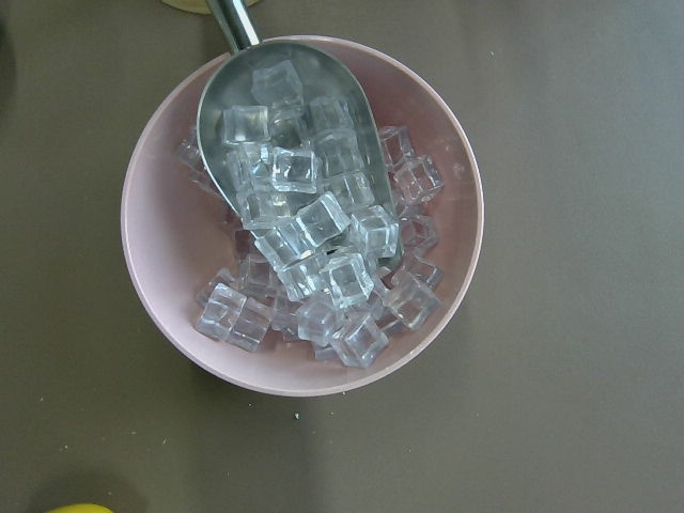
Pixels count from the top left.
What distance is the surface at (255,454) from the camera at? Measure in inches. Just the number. 14.0
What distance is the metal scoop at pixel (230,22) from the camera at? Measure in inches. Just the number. 10.1
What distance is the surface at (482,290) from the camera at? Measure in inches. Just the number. 14.1
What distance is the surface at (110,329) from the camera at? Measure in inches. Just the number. 14.4
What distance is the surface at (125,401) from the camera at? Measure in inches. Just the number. 14.2
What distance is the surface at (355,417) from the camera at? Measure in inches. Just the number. 13.9
